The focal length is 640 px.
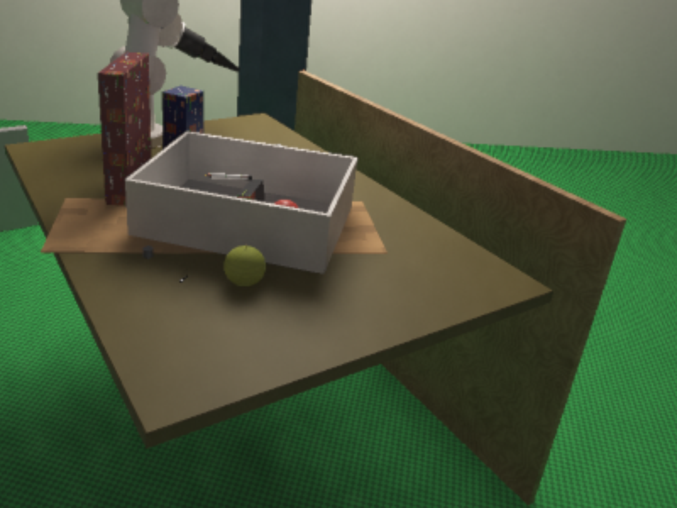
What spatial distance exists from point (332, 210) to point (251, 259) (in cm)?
17.4

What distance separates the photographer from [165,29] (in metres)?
1.624

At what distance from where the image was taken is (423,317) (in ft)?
3.652

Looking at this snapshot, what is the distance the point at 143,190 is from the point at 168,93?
1.131 feet

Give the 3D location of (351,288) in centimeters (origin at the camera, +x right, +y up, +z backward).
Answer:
(2.1, -6.0, -116.4)

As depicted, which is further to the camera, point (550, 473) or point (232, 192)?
point (550, 473)

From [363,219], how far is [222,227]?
347 millimetres

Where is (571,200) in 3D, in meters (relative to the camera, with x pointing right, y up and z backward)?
(0.453, 0.108, -1.305)

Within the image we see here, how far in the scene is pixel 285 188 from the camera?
1451 mm

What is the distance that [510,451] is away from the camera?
1611 mm

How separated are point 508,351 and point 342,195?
22.76 inches

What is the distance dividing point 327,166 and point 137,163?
1.385 feet

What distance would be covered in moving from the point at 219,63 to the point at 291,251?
814mm

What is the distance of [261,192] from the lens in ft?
4.349

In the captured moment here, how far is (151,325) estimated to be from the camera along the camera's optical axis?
100.5 centimetres

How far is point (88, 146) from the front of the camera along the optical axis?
161.7 cm

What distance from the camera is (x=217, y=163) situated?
145.2cm

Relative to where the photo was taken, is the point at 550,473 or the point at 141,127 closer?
the point at 141,127

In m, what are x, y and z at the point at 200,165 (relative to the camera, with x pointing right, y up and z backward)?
(-0.323, 0.208, -1.462)

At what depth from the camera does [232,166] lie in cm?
144.9
